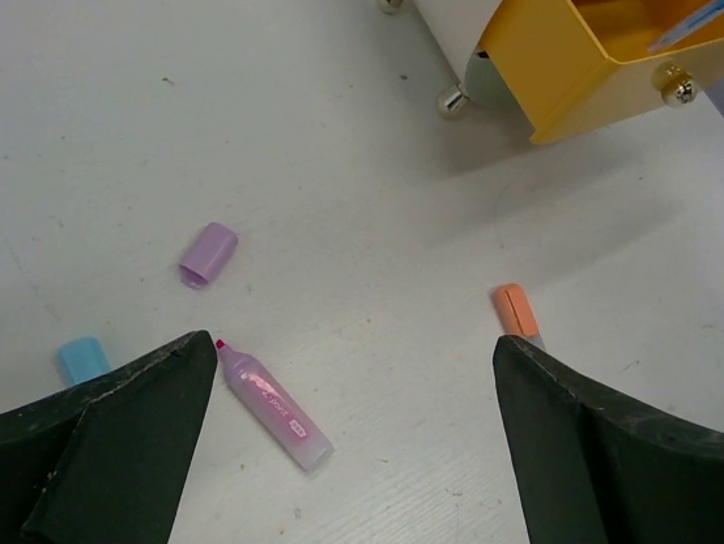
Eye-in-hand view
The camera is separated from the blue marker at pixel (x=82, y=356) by 0.299 meters.
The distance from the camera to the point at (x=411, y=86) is 0.476 meters.
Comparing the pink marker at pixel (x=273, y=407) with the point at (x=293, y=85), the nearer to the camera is the pink marker at pixel (x=273, y=407).
